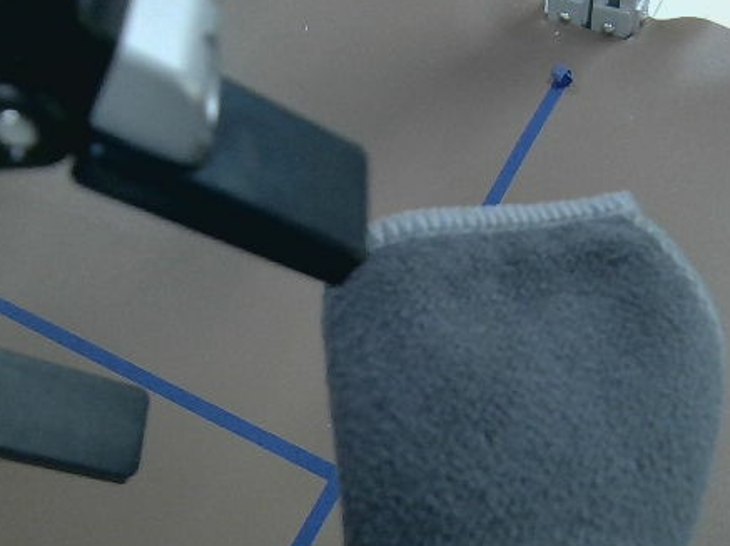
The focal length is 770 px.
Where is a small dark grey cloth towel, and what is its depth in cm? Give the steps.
Location: (527, 351)
Opposite edges: (342, 478), (700, 499)
Apparent span = sqrt((700 - 342)**2 + (499 - 478)**2) = 359 px
Physical span ~ 7.9 cm
Depth = focal length * physical span / apparent span = 770 * 7.9 / 359 = 16.9 cm
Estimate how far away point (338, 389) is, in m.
0.167
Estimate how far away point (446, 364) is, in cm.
16.2
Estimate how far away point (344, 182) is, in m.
0.141
